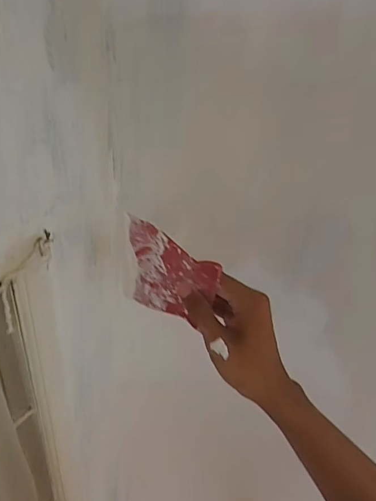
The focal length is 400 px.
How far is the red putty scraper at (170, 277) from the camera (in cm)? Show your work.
Opposite edges: (128, 238), (218, 292)
Real size ≈ 10.2 cm
Apparent size = √((218 − 128)² + (292 − 238)²) = 105 px
Distance = focal length × real size / apparent size = 400 × 10.2 / 105 = 38.9 cm
